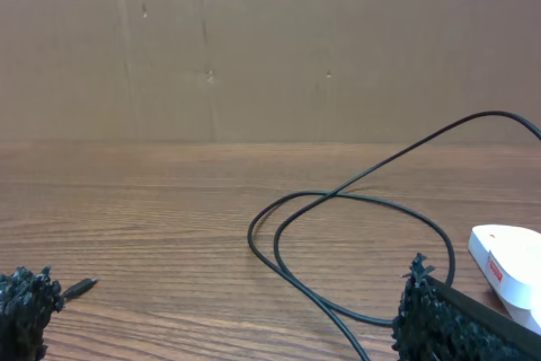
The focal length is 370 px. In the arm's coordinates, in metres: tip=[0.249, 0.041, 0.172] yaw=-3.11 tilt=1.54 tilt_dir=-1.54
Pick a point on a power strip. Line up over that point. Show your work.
Power strip: at (523, 276)
Going straight down, the gripper lands: below the picture
Offset right in the picture ≈ 0.201 m
Offset up in the picture ≈ 0.127 m
Picture right, in the arm's axes = (cos(yaw), sin(yaw)) = (cos(-3.11), sin(-3.11)) = (-1.000, -0.032)
Picture up, in the arm's axes = (-sin(yaw), cos(yaw)) = (0.032, -1.000)
Move = offset right × picture right + offset up × picture up = 0.201 × (-1.000, -0.032) + 0.127 × (0.032, -1.000) = (-0.197, -0.133) m
New position = tip + move = (0.249, 0.041) + (-0.197, -0.133) = (0.052, -0.092) m
Distance to move = √((-0.197)² + (-0.133)²) = 0.238 m
Lined up to begin with (within 0.02 m)? 0.238 ≥ 0.02, so no
